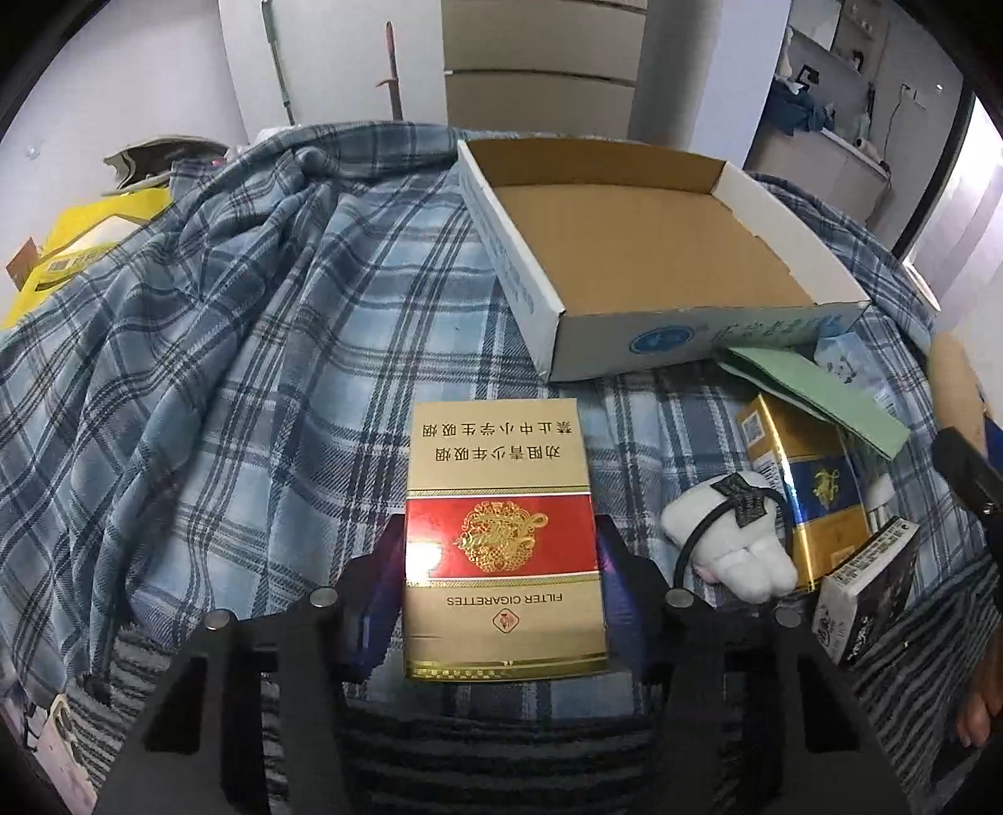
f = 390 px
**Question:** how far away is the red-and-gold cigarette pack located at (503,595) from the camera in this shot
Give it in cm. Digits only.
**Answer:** 9.6

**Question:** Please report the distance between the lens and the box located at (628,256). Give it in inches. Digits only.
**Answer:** 8.0

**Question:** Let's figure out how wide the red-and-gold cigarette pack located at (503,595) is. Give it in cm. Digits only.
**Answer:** 5.3

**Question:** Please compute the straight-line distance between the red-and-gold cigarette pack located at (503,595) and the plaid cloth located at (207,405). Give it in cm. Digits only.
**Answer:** 15.7

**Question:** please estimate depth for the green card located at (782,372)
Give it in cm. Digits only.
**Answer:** 13.0

